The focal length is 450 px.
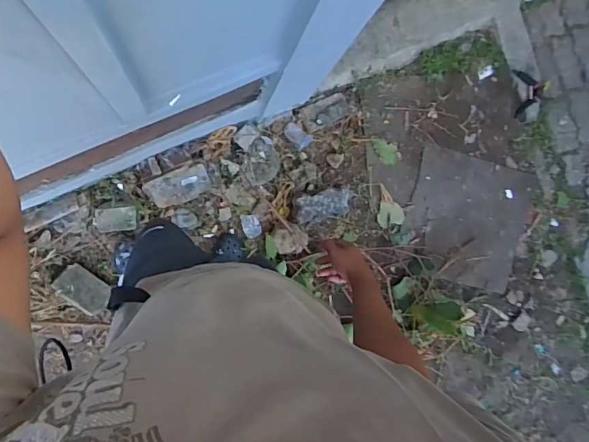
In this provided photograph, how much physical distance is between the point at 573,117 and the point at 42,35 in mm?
2098

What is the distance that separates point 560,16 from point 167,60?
1.736 meters

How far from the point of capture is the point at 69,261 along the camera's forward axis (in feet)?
4.712

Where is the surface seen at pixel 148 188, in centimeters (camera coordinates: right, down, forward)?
(-46.5, -10.2, 143.8)

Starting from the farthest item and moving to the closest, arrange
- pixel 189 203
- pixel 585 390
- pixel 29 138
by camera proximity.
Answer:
pixel 585 390
pixel 189 203
pixel 29 138

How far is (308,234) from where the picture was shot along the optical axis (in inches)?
66.46

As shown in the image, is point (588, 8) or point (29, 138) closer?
point (29, 138)

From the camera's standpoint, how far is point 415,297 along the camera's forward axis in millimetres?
1788

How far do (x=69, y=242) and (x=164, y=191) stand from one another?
343 millimetres

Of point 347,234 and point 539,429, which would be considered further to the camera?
point 539,429

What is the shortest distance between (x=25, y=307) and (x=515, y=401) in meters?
2.144

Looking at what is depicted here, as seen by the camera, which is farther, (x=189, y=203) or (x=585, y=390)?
(x=585, y=390)

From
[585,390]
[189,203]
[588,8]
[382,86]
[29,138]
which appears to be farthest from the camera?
[585,390]

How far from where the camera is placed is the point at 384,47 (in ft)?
5.340

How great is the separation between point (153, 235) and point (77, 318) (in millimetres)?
768

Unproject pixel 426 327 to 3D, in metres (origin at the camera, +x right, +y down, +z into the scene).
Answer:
(0.497, 0.400, 1.726)

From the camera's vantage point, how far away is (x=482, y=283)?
1937mm

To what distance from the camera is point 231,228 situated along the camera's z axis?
1.606m

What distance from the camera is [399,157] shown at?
1766mm

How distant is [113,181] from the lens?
1.438 meters

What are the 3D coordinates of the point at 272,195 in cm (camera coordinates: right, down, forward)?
(-7.7, -9.0, 159.3)

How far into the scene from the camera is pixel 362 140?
1689mm

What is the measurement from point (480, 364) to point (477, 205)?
2.168ft
